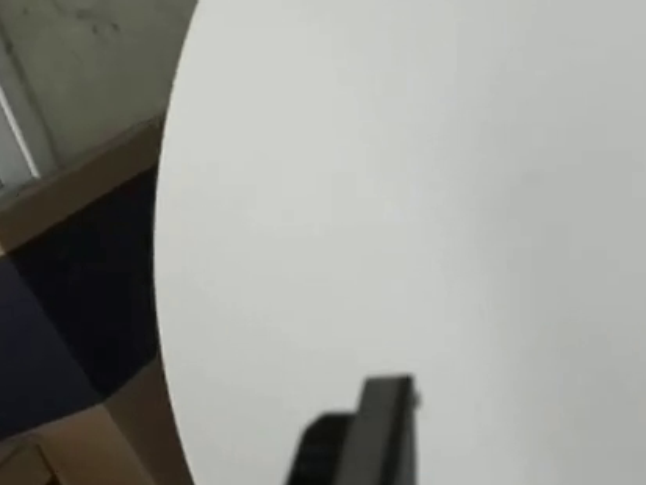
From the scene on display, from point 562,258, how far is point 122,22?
117.4 cm

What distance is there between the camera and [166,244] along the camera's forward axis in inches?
26.96

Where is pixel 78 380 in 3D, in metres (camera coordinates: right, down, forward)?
(-0.213, 0.125, 1.068)

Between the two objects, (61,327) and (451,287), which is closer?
(451,287)

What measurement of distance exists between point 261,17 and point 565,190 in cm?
17.8

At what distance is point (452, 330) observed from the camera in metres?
0.621

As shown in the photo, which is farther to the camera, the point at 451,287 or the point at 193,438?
the point at 193,438

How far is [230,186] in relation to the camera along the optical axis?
2.125 feet

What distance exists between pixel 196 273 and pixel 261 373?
70 millimetres

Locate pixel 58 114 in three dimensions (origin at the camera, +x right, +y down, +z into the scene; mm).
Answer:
(-373, -183, 1752)

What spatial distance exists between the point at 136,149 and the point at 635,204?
2.568 feet

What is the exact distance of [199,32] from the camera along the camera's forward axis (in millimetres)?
620

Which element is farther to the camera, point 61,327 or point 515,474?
point 61,327

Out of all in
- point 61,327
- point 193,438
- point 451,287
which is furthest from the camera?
point 61,327

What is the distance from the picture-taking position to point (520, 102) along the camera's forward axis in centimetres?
55.4

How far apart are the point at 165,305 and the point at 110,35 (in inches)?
40.35

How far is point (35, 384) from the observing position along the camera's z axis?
1092mm

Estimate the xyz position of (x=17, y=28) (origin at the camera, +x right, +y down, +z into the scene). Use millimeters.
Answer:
(-419, -299, 1720)

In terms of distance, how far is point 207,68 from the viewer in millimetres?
627

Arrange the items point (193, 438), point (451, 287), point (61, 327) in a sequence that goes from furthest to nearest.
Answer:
point (61, 327) → point (193, 438) → point (451, 287)

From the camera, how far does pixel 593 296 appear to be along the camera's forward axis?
0.575m

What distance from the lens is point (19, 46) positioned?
173.0cm

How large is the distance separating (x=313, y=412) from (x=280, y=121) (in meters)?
0.178
